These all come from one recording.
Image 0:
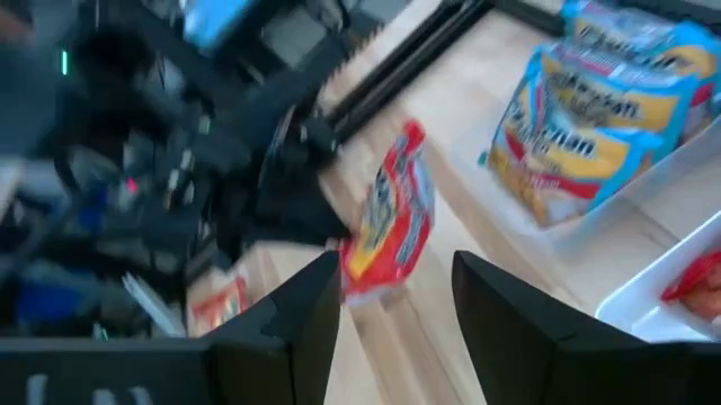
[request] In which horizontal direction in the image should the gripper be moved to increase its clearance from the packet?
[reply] Left.
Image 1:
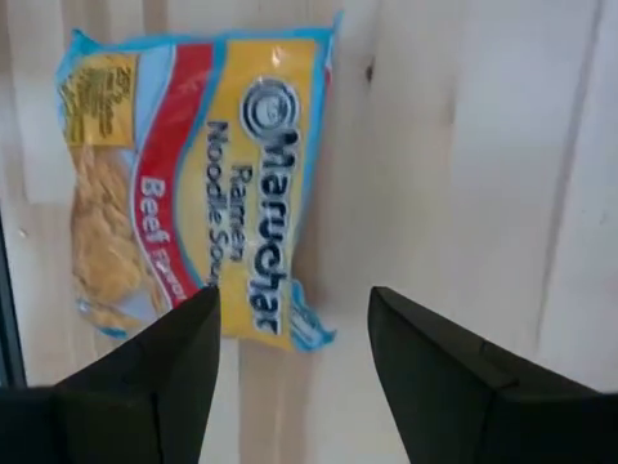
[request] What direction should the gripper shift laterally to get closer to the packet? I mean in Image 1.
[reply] Left.
